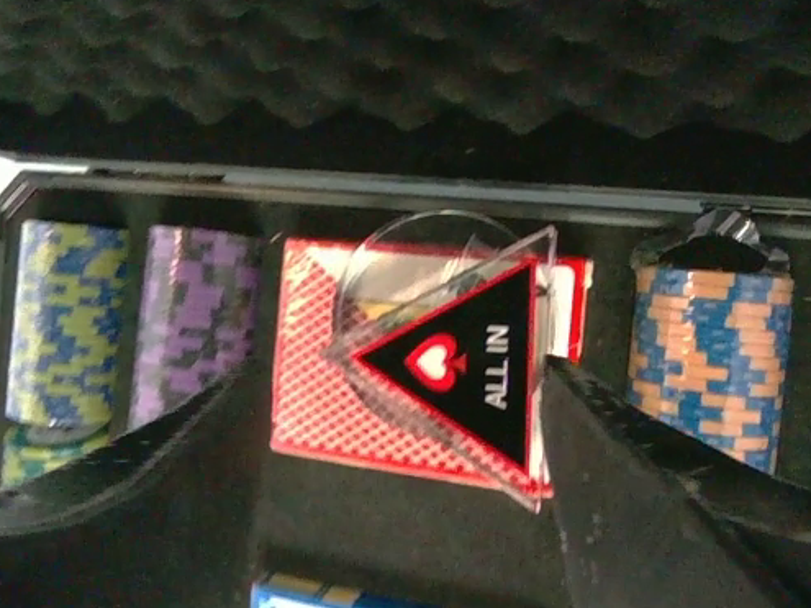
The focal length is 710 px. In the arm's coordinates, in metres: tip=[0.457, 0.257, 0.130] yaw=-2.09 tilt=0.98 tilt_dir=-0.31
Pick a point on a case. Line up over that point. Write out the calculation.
Case: at (307, 68)
Spot straight below the gripper: (446, 367)
Gap right in the picture ≈ -0.035 m
Gap up in the picture ≈ 0.079 m
Picture right, in the arm's axes = (cos(yaw), sin(yaw)) = (cos(-2.09), sin(-2.09)) = (-0.496, -0.868)
Picture up, in the arm's axes = (-sin(yaw), cos(yaw)) = (0.868, -0.496)
Move = gap right × picture right + gap up × picture up = -0.035 × (-0.496, -0.868) + 0.079 × (0.868, -0.496) = (0.086, -0.009) m
Target = tip + move = (0.457, 0.257) + (0.086, -0.009) = (0.543, 0.248) m
Length of the move = √(0.086² + (-0.009)²) = 0.086 m
Already lined up (within 0.02 m)? 0.086 ≥ 0.02, so no
